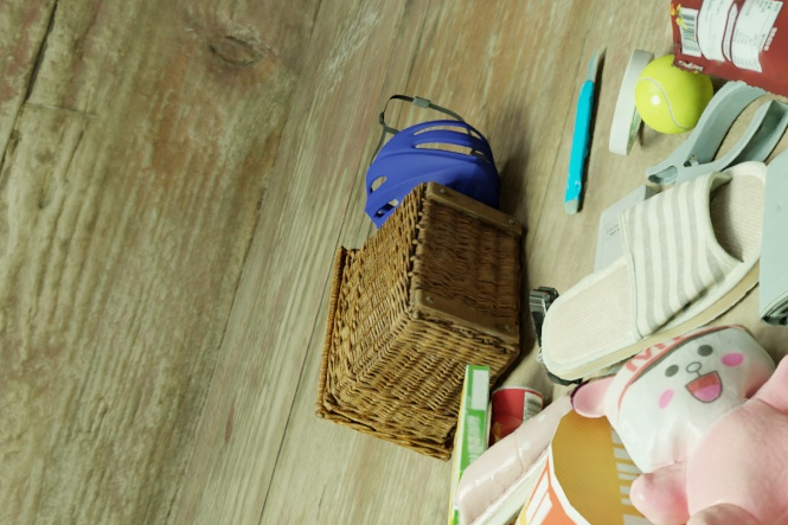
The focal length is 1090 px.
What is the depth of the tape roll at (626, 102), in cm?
97.6
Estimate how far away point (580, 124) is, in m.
1.105
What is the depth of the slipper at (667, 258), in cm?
85.9
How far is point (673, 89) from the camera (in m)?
0.877
